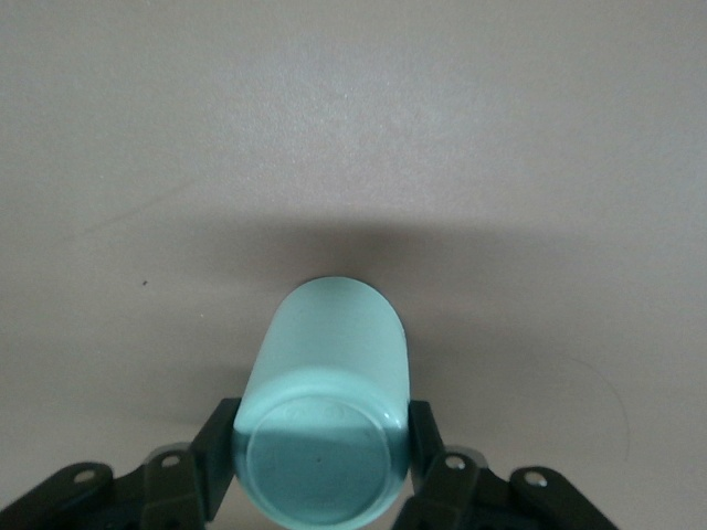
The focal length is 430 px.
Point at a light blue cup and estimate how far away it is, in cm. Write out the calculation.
Pixel: (320, 425)
Edge pixels: (241, 402), (407, 405)
Size in the image = √((407 − 241)² + (405 − 402)²) = 166 px
Actual size ≈ 5.2 cm
Depth = focal length × actual size / size in the image = 430 × 5.2 / 166 = 13.5 cm
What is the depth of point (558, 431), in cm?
21.4
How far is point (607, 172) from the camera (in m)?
0.192
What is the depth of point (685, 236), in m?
0.196
